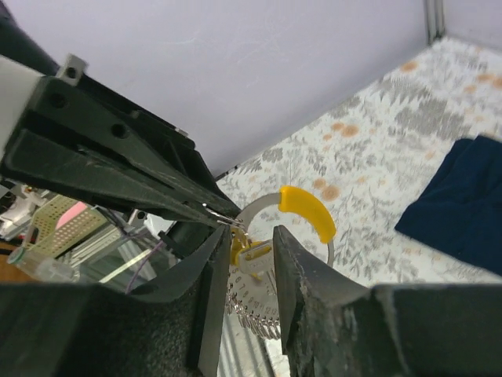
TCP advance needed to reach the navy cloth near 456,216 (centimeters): 18.0
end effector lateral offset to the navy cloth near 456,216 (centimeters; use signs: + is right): 29.8
